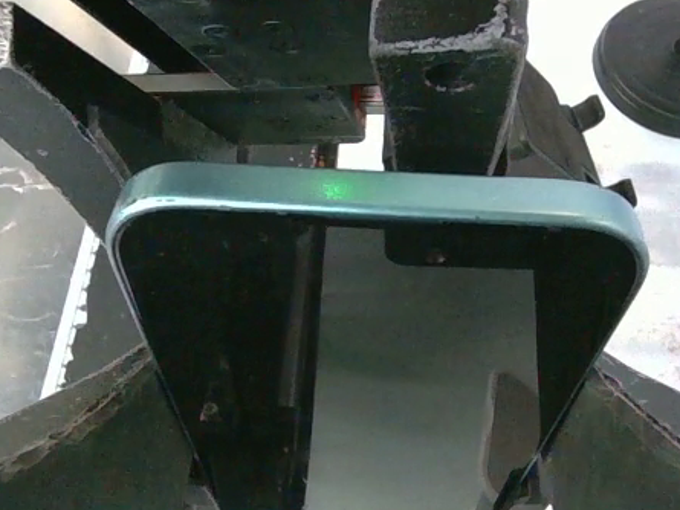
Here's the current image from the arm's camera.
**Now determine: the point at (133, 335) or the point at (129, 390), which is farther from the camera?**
The point at (133, 335).

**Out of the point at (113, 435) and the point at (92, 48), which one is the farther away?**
The point at (92, 48).

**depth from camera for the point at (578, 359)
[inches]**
~3.9 inches.

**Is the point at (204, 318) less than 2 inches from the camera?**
No.

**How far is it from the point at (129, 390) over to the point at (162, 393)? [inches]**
~0.5 inches.

